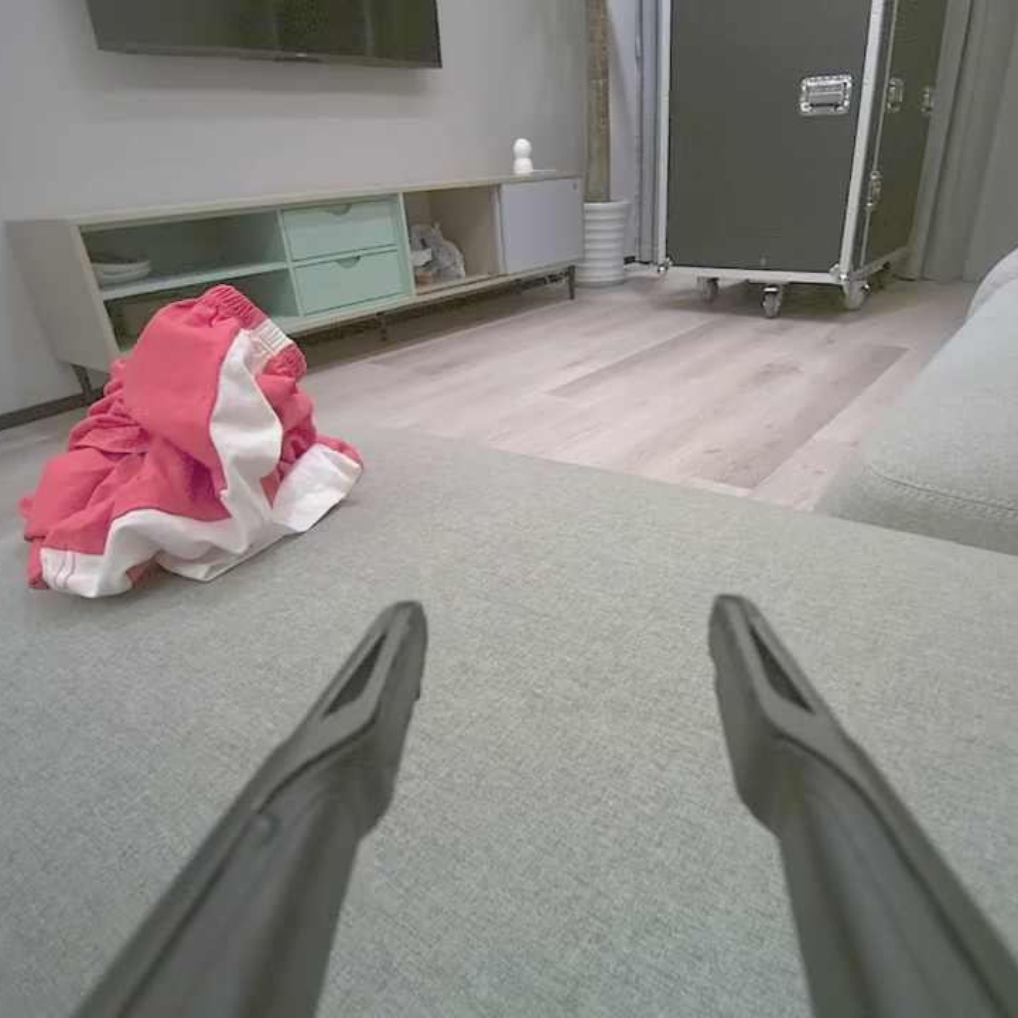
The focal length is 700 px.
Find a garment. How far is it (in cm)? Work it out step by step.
Location: (181, 465)
Edges: (25, 537), (302, 381)
Size in pixels = √((302 − 25)² + (537 − 381)²) = 318 px
Physical size ≈ 16.8 cm
Distance = focal length × physical size / size in pixels = 700 × 16.8 / 318 = 37.0 cm
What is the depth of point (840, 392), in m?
1.765
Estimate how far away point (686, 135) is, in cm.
240.2
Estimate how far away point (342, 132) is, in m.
2.330
